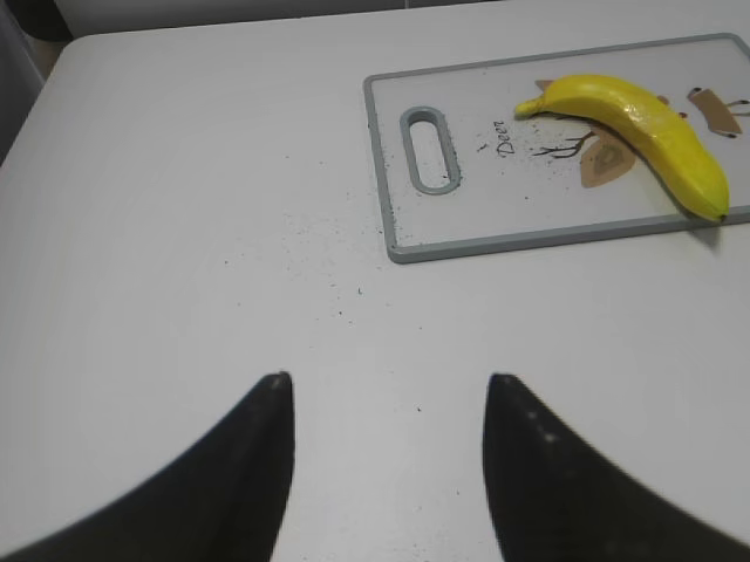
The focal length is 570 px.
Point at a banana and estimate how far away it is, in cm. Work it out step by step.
Location: (613, 102)
Endpoints: (549, 86), (727, 183)
Size in pixels = √((727 - 549)² + (183 - 86)²) = 203 px
Physical size ≈ 16.3 cm
Depth = focal length · physical size / size in pixels = 570 · 16.3 / 203 = 45.8 cm
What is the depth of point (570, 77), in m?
0.49
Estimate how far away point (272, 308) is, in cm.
40.5
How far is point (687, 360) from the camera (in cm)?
36.3
